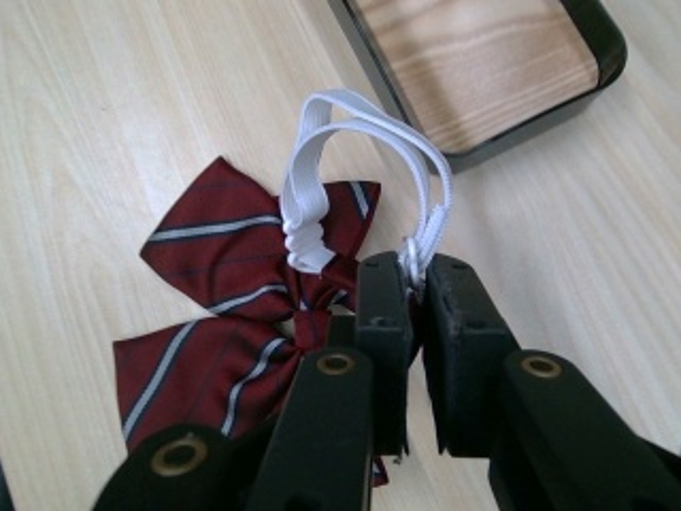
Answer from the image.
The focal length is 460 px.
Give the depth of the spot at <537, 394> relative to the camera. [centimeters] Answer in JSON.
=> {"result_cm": 6}
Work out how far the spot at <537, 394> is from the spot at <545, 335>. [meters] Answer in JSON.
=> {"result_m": 0.16}
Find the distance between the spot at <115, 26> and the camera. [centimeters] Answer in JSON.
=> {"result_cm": 24}
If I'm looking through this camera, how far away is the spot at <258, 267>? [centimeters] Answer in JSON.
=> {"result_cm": 21}
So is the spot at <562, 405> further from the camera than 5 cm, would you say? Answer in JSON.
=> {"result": true}
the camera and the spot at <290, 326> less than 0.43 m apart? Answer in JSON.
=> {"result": true}
